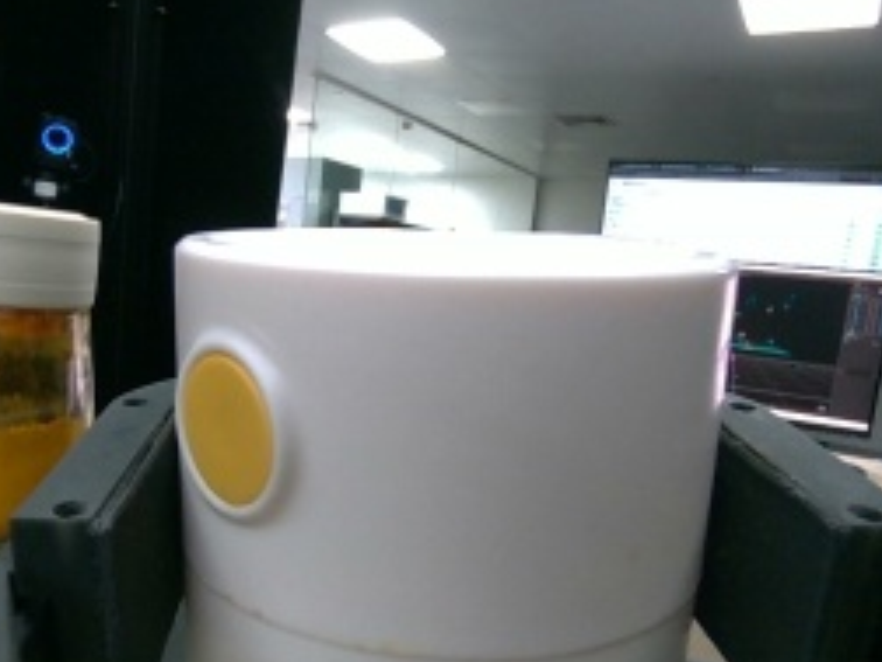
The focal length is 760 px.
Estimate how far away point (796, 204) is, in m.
3.766
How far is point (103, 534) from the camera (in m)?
0.072
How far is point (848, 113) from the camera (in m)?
4.498
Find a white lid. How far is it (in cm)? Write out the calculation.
Pixel: (19, 246)
Edges: (16, 306), (24, 209)
Span in the image = √((24 − 16)² + (306 − 209)²) = 97 px
True span ≈ 3.2 cm
Depth = focal length × true span / span in the image = 760 × 3.2 / 97 = 25.1 cm
